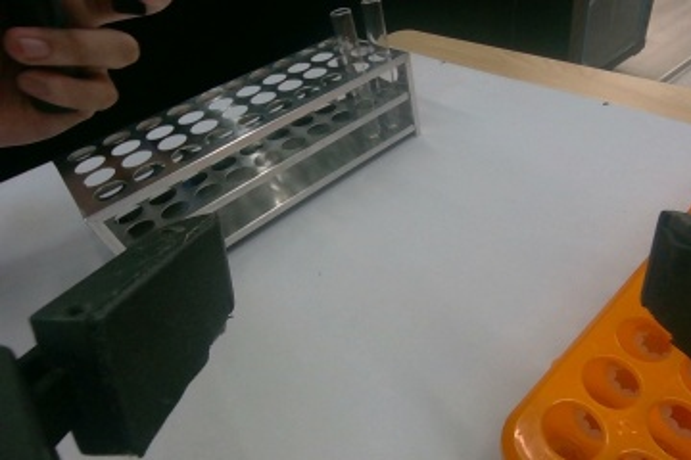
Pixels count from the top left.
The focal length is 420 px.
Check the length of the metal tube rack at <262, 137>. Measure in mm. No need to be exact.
242
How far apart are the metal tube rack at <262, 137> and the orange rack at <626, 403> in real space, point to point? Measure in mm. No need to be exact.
247
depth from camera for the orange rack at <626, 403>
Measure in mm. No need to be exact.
136
